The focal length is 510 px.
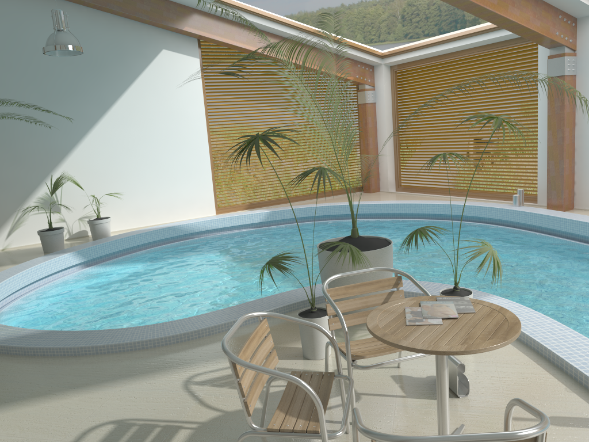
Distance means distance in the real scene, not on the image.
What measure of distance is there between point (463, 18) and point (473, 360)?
15.0 meters

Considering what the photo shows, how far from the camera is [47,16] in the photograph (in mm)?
8955

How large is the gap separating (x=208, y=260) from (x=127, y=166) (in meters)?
3.10

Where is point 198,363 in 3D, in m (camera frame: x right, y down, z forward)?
(-0.72, 1.07, 3.82)

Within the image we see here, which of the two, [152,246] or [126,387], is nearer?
[126,387]

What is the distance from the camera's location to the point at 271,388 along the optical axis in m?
3.36

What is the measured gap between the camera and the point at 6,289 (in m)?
6.50

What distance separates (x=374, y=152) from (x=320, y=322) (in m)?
9.43

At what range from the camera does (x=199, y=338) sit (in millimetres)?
4299

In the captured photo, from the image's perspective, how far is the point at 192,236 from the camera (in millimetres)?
10046

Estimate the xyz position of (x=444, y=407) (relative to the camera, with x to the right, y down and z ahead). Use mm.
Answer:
(727, 899, 2465)

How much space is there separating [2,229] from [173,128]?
11.9 feet

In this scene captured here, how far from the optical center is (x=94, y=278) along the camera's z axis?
7.56 metres

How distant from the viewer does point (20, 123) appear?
8.92 meters

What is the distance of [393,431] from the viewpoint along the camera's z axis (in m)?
2.78

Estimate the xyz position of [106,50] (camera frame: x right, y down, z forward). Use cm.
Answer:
(-351, -317, 950)

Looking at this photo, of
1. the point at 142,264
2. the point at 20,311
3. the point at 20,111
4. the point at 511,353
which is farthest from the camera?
the point at 20,111

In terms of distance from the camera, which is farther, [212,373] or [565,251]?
[565,251]

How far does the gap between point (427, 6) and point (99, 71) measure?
1135 centimetres

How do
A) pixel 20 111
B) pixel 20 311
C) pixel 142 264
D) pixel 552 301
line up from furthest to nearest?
pixel 20 111
pixel 142 264
pixel 20 311
pixel 552 301

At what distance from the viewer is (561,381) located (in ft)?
10.4

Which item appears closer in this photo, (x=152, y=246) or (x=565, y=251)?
(x=565, y=251)

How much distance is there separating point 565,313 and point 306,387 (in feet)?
12.3
